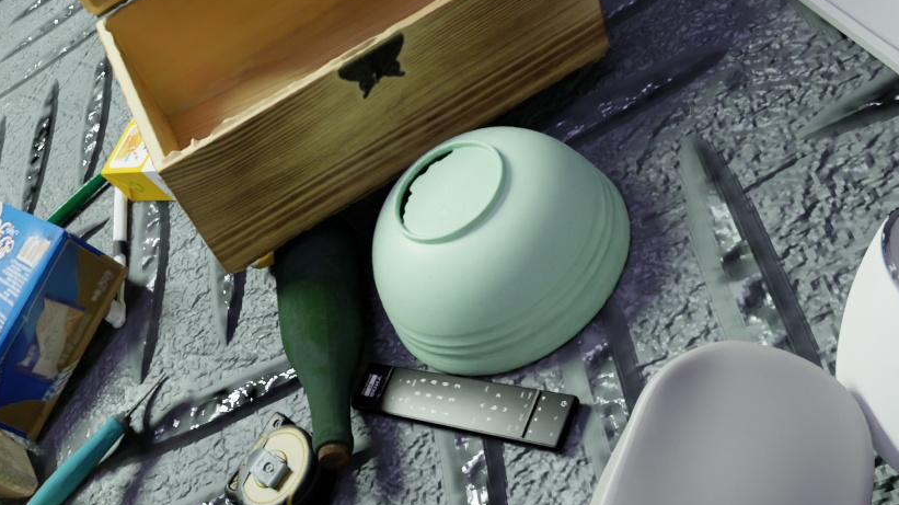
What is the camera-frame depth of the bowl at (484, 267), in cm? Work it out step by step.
Edge pixels: (372, 250), (629, 250)
True span across the line of sight ~ 14.4 cm
Span in pixels = 629 - 372 = 257 px
Focal length ~ 1000 px
Distance = focal length * true span / span in pixels = 1000 * 14.4 / 257 = 56.0 cm
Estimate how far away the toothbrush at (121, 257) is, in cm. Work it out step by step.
Edge pixels: (123, 193), (115, 328)
True span across the line of sight ~ 11.3 cm
Span in pixels = sqrt((123 - 115)**2 + (328 - 193)**2) = 135 px
Distance = focal length * true span / span in pixels = 1000 * 11.3 / 135 = 83.7 cm
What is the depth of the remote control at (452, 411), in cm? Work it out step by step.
Edge pixels: (355, 388), (570, 423)
True span across the line of sight ~ 11.9 cm
Span in pixels = sqrt((570 - 355)**2 + (423 - 388)**2) = 218 px
Distance = focal length * true span / span in pixels = 1000 * 11.9 / 218 = 54.6 cm
